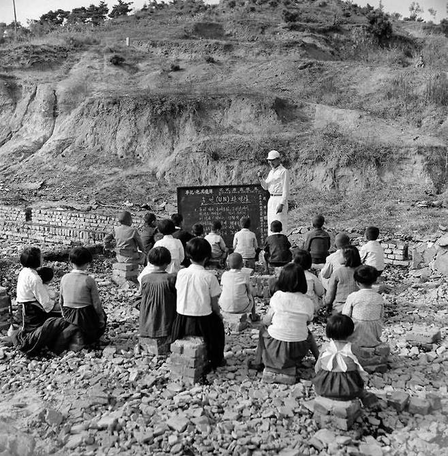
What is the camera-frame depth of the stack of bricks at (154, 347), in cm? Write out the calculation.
Edge pixels: (138, 345), (169, 346)
Real size parallel to the image plane ≈ 34.5 cm
Apparent size = sqrt((169 - 138)^2 + (346 - 345)^2) = 31 px
Focal length ≈ 470 px
Depth = focal length * real size / apparent size = 470 * 34.5 / 31 = 523.1 cm
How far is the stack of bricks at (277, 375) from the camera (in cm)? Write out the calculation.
Edge pixels: (262, 376), (297, 377)
Real size parallel to the image plane ≈ 33.4 cm
Apparent size = sqrt((297 - 262)^2 + (377 - 376)^2) = 35 px
Depth = focal length * real size / apparent size = 470 * 33.4 / 35 = 448.5 cm
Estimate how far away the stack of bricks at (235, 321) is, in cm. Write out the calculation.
Edge pixels: (223, 322), (250, 322)
Real size parallel to the image plane ≈ 34.9 cm
Apparent size = 250 - 223 = 27 px
Depth = focal length * real size / apparent size = 470 * 34.9 / 27 = 607.5 cm
